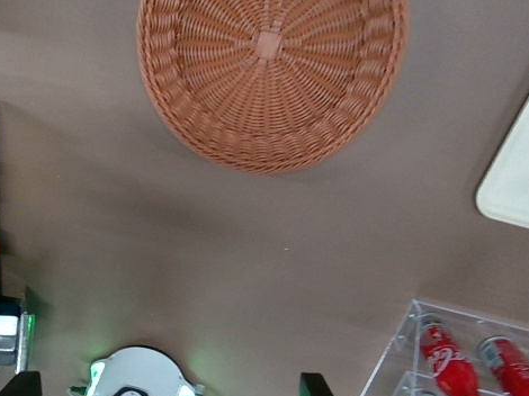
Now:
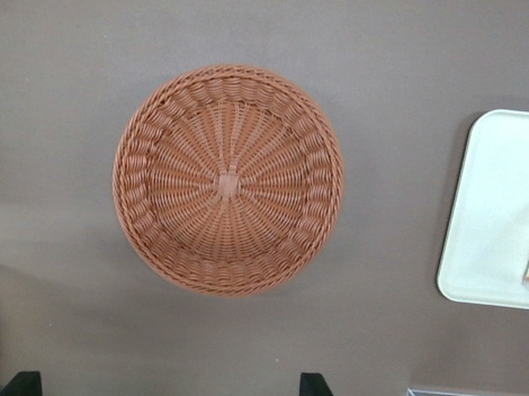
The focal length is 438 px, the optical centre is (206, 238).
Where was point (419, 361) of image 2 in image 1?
[432, 274]
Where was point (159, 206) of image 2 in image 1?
[186, 60]
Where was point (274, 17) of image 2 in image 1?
out of view
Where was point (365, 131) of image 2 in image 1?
out of view
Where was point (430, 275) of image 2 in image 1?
[471, 185]
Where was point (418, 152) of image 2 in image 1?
[500, 36]
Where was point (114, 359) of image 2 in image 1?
[119, 222]
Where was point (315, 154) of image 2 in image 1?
[377, 21]
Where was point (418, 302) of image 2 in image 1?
[448, 212]
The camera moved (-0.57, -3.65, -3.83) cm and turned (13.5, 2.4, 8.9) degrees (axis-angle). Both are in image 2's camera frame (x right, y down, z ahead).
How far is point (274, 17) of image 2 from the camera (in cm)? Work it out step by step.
In image 1: out of view, so can't triangulate
Estimated depth ≈ 56.3 cm
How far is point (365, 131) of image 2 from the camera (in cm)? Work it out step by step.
In image 1: out of view, so can't triangulate
Estimated depth ≈ 58.8 cm
